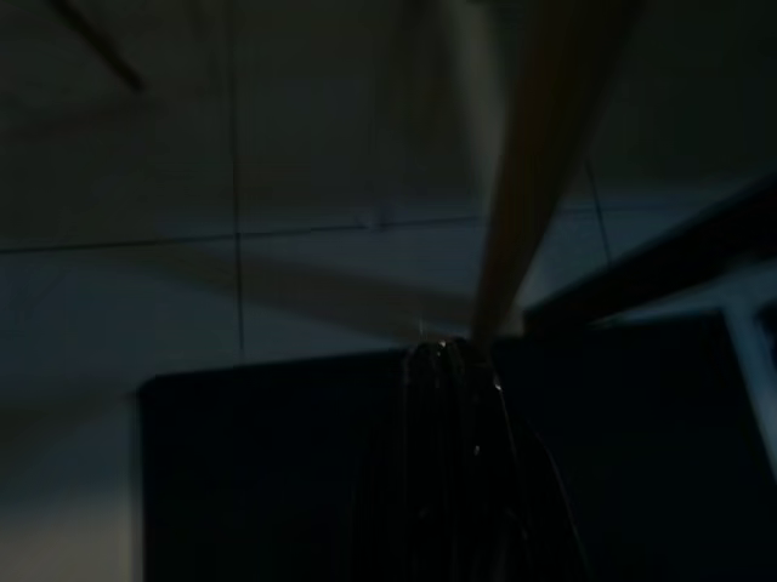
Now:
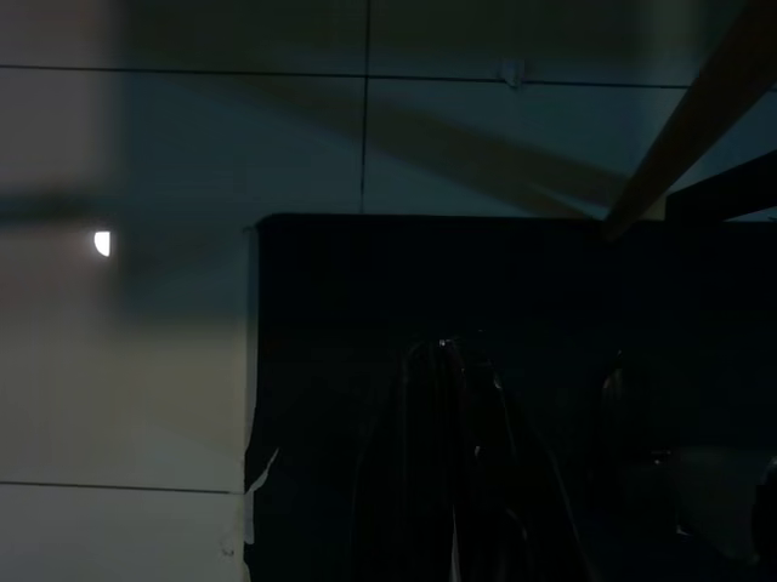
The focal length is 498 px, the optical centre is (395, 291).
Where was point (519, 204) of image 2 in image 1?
[390, 337]
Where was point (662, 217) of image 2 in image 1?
[521, 332]
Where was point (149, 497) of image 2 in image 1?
out of view
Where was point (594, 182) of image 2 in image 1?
[456, 308]
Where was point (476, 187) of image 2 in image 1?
[349, 326]
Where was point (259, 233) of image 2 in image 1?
[140, 398]
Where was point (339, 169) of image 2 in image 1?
[217, 324]
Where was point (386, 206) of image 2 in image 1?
[265, 355]
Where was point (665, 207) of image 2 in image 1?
[524, 323]
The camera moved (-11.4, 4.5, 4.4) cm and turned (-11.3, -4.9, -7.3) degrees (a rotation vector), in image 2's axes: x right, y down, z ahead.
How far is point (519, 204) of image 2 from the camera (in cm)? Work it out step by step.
Same point in image 1: (390, 337)
Lens distortion: small
Corrected for the turn = (390, 337) rotated by (11.3, 4.9, 7.3) degrees = (433, 240)
Shift in x = 433 - 519 = -86 px
Pixels from centre = 433 - 395 = 38 px
Depth = (focal length × move right - pixels from centre × move ahead) / shift = (498 × (-11.4) - 38 × 4.4) / (-86) = (-5677.2 - 167.2) / (-86) = -5844.4 / (-86) = 68.0 cm
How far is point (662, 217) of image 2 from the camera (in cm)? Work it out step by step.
Same point in image 1: (521, 332)
Lens distortion: small
Corrected for the turn = (521, 332) rotated by (11.3, 4.9, 7.3) degrees = (567, 252)
Shift in x = 567 - 662 = -95 px
Pixels from centre = 567 - 395 = 172 px
Depth = (focal length × move right - pixels from centre × move ahead) / shift = (498 × (-11.4) - 172 × 4.4) / (-95) = (-5677.2 - 756.8) / (-95) = -6434 / (-95) = 67.7 cm
